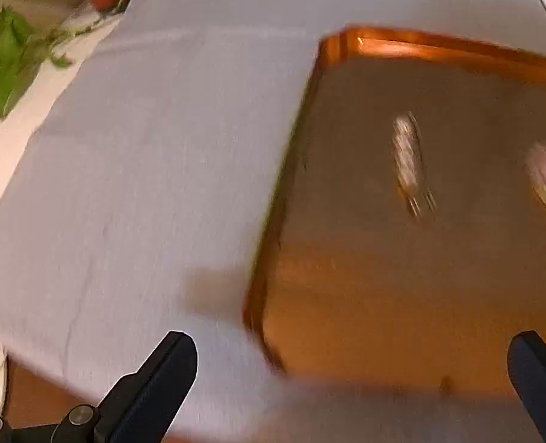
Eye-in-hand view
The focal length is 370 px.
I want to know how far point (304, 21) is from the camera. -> 30.7 cm
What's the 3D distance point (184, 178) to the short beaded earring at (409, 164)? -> 14.4 cm
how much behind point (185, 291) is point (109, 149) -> 7.3 cm
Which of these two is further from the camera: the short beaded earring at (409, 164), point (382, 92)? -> Point (382, 92)
